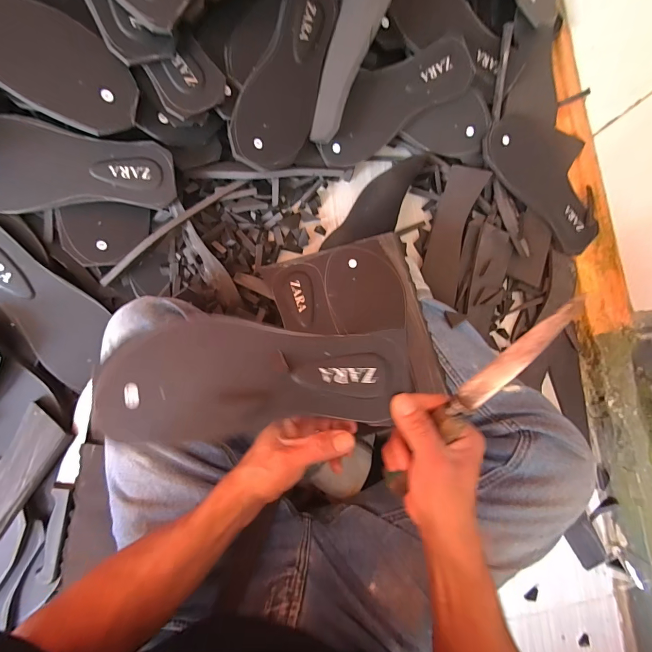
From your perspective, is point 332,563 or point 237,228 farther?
point 237,228

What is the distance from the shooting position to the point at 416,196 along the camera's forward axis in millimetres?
568

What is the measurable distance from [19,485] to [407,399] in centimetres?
48.5

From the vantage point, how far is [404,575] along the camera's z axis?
1.200 ft

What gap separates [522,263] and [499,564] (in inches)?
17.12

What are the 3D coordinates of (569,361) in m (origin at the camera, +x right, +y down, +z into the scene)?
(0.417, 0.061, 0.567)

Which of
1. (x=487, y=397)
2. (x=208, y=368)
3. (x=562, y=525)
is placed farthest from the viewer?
(x=562, y=525)

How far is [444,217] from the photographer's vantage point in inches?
20.87

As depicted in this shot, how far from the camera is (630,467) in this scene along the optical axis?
52.8 cm

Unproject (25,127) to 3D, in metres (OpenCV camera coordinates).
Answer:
(-0.340, -0.225, 0.374)

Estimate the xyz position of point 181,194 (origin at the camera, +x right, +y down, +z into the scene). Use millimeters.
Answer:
(-208, -190, 479)

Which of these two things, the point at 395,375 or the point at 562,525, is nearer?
the point at 395,375

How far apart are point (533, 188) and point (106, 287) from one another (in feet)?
2.183

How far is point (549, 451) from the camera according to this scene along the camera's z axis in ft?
1.192

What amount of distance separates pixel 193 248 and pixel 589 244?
0.645 m

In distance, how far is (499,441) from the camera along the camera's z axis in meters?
0.390

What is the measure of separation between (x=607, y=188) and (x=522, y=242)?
180 millimetres

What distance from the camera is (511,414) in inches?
16.00

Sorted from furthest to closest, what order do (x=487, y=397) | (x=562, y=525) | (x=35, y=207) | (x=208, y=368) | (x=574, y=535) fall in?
(x=574, y=535), (x=35, y=207), (x=562, y=525), (x=208, y=368), (x=487, y=397)

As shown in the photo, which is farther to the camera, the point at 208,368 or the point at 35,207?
the point at 35,207

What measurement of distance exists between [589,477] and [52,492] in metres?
0.641

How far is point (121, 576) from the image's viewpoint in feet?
0.903

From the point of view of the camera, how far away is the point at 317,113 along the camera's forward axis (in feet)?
1.546
